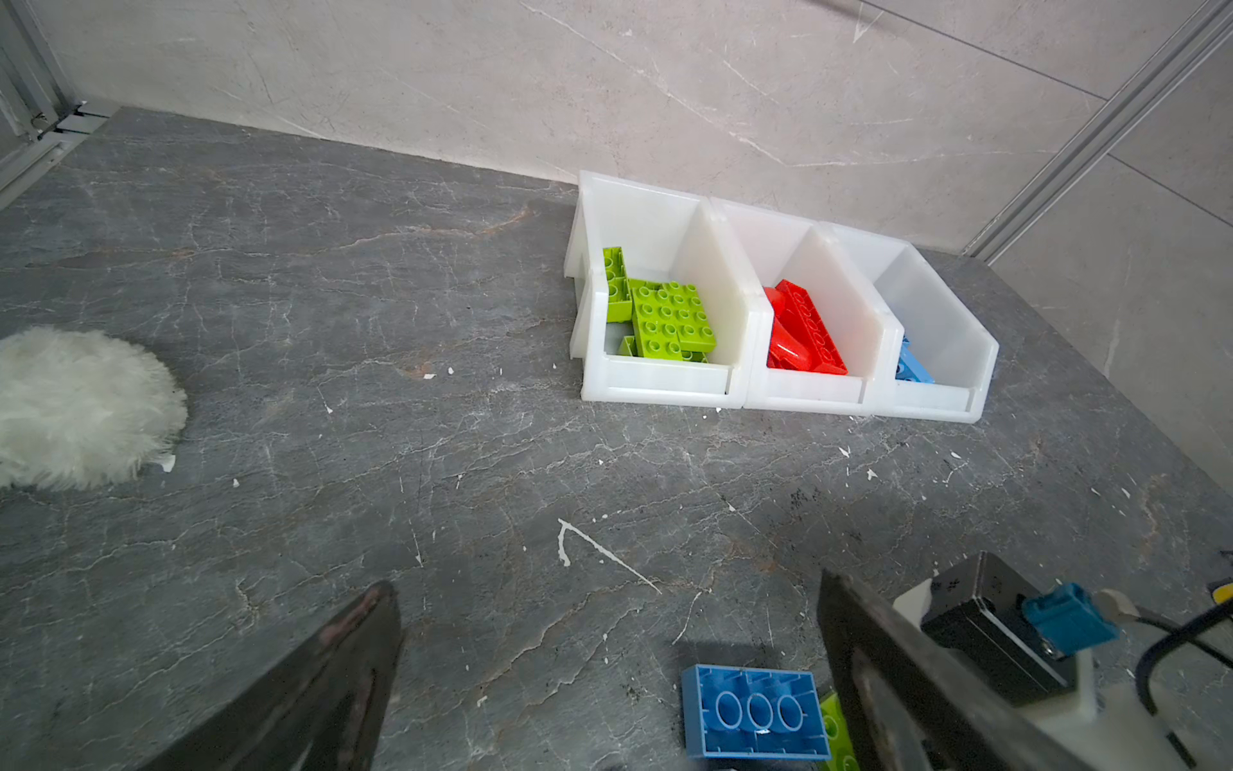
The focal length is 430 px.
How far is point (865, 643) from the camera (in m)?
0.080
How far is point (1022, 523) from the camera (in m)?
0.361
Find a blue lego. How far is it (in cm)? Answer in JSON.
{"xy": [1063, 614], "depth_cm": 13.0}
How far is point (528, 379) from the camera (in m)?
0.310
